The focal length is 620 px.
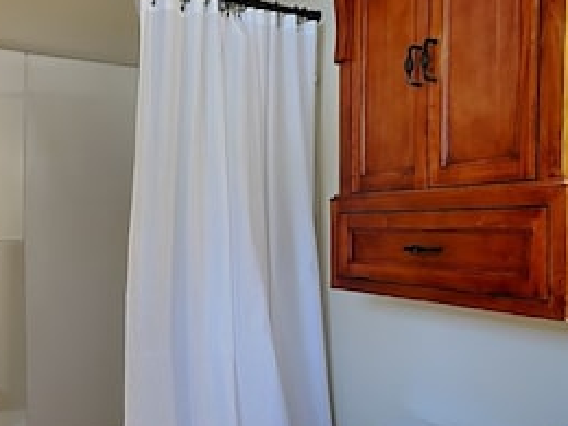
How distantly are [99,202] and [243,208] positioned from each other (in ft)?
3.24

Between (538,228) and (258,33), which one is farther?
(258,33)

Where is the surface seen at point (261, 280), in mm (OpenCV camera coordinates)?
(-66, 186, 1678)

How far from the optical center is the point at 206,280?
1605mm

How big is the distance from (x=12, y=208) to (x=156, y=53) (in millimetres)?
1031

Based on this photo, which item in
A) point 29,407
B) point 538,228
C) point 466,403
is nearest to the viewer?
point 538,228

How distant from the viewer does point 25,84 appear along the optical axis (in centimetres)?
230

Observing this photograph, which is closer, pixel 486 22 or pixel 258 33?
pixel 486 22

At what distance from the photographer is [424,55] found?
1.31 metres

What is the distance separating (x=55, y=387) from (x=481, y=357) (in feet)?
5.40

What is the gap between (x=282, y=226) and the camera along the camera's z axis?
5.87 feet

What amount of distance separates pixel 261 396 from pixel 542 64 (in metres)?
1.05

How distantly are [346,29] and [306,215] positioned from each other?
0.52 m

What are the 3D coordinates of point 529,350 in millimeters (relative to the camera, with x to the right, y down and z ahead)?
(483, 275, 1251)

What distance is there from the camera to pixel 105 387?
240 centimetres

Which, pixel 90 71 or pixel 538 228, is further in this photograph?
pixel 90 71

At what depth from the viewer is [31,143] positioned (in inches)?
91.0

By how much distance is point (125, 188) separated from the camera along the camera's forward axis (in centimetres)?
248

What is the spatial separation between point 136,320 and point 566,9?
3.67 feet

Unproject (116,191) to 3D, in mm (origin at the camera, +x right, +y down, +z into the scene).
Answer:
(-674, -84, 2468)

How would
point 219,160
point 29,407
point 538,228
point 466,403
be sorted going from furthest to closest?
point 29,407
point 219,160
point 466,403
point 538,228

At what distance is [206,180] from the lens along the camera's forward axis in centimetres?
163

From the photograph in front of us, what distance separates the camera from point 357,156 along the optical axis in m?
1.50
